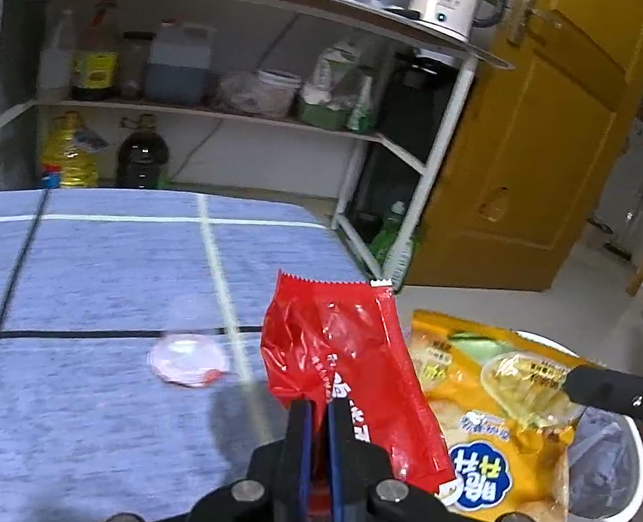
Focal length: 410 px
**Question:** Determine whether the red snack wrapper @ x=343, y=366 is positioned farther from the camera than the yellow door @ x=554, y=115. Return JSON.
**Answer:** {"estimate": false}

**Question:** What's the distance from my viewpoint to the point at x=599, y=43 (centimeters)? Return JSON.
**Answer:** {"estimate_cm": 92.2}

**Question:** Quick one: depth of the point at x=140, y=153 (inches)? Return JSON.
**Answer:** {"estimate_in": 38.6}

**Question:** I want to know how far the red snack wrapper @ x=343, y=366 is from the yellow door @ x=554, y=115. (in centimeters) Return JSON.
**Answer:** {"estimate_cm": 126.0}

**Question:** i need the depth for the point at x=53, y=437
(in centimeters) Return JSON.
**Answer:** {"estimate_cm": 16.0}

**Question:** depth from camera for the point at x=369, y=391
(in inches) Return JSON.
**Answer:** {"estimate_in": 5.4}

